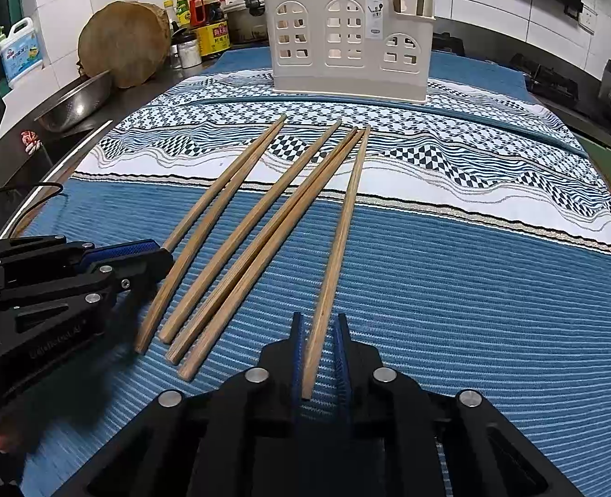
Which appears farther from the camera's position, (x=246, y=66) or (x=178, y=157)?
(x=246, y=66)

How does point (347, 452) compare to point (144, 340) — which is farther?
point (144, 340)

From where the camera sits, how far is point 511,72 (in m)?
0.378

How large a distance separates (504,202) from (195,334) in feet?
0.738

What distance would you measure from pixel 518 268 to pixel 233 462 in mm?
177

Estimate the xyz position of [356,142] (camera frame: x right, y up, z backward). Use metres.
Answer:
(0.044, 0.092, -0.230)

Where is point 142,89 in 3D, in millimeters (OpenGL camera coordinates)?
(-440, 424, -574)

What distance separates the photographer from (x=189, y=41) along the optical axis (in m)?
0.596

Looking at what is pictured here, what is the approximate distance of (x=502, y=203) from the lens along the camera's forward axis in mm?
173

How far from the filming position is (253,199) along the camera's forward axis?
0.194 m

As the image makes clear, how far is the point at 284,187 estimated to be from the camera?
0.639ft

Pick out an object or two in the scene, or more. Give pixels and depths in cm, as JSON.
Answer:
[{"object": "white utensil holder", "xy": [348, 40], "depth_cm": 24.2}]

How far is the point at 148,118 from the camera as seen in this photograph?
32.9cm

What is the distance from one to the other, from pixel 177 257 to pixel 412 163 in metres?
0.187

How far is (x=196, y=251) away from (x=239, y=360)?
76 mm

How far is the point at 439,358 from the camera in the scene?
0.373 ft

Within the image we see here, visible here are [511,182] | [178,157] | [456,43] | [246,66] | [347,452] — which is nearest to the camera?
[347,452]

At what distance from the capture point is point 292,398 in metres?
0.071
